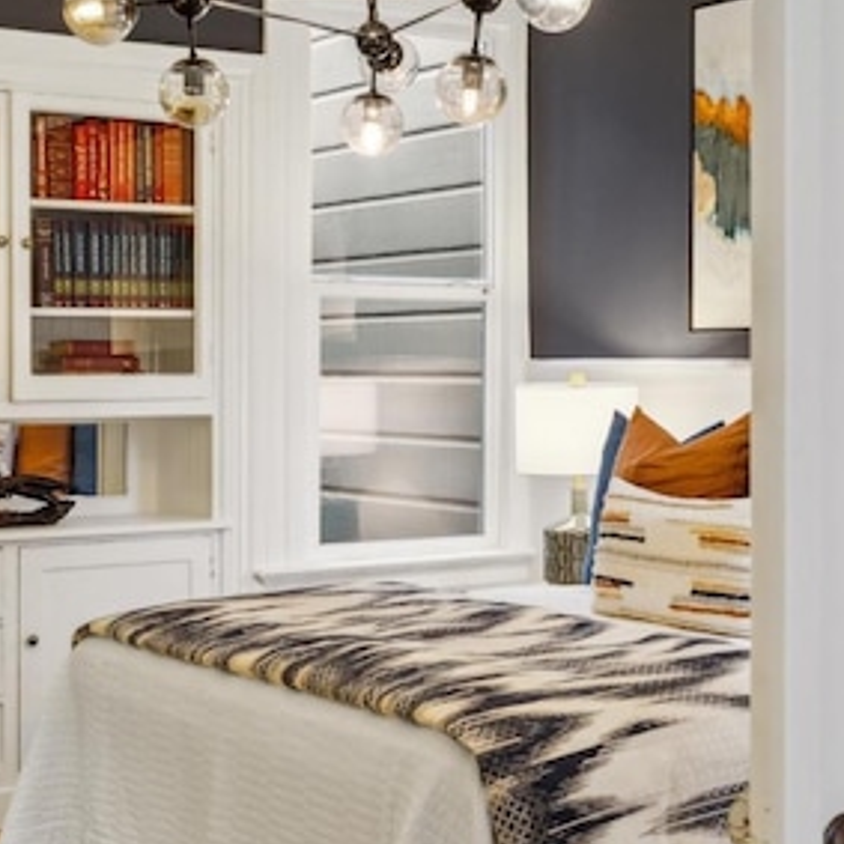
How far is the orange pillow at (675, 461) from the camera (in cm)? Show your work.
Endpoints: (618, 458), (750, 463)
Actual size ≈ 31.5 cm
Size in the image = √((750 − 618)² + (463 − 458)²) = 132 px
Focal length ≈ 1890 px
Distance = focal length × actual size / size in the image = 1890 × 31.5 / 132 = 451.0 cm
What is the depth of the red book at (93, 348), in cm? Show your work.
Endpoints: (50, 347), (134, 347)
Actual size ≈ 25.5 cm
Size in the image = 134 − 50 = 84 px
Distance = focal length × actual size / size in the image = 1890 × 25.5 / 84 = 573.8 cm
